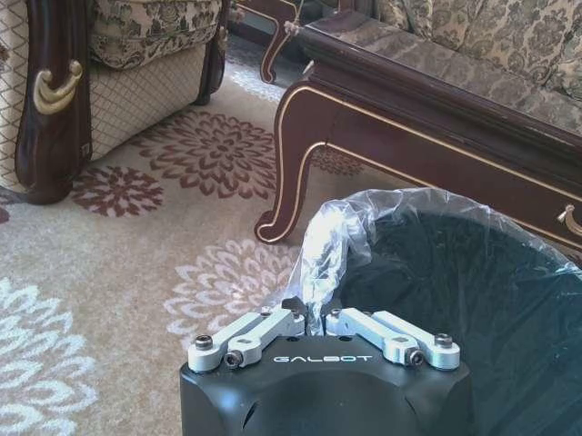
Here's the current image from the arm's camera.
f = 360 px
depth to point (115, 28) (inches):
27.8
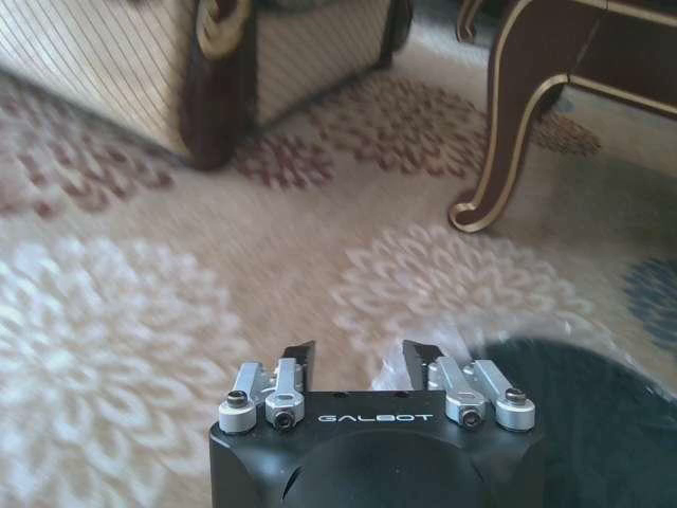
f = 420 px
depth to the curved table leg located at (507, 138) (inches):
25.5
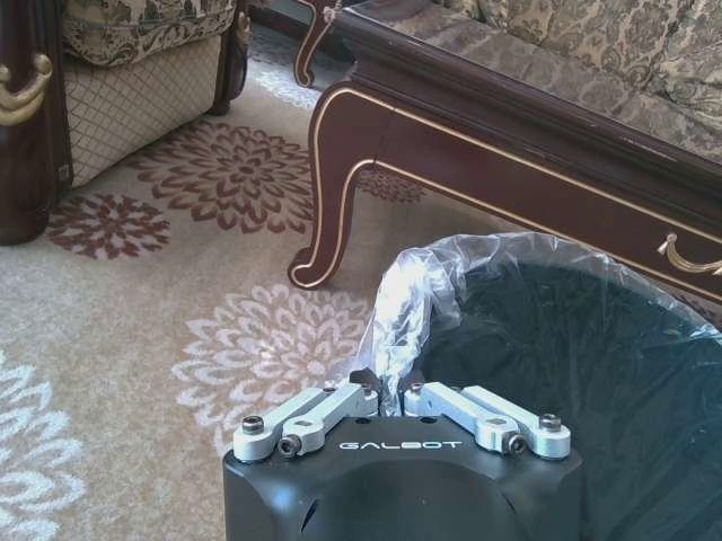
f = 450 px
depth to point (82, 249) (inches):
30.7
